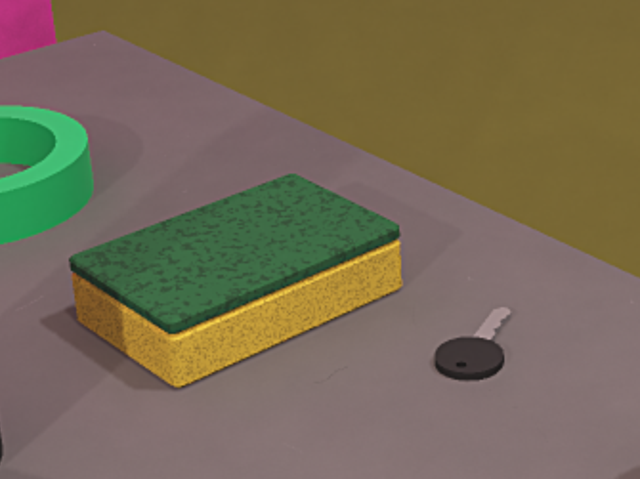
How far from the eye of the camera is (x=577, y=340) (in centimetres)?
60.8

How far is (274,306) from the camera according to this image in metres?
0.61

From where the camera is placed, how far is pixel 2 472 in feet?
1.82

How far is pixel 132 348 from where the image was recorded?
2.002 feet

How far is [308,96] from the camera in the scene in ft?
8.55
